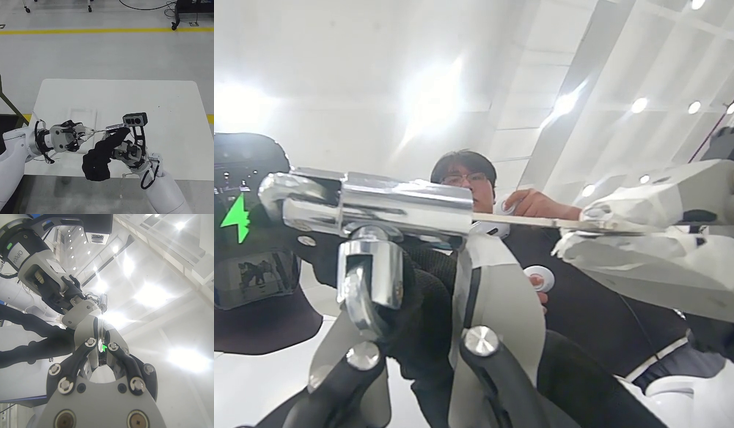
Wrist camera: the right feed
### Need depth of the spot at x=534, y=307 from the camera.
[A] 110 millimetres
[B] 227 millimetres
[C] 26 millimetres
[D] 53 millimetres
A

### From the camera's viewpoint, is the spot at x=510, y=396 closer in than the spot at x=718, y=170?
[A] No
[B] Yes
B

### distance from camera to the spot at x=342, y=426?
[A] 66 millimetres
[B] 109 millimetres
A

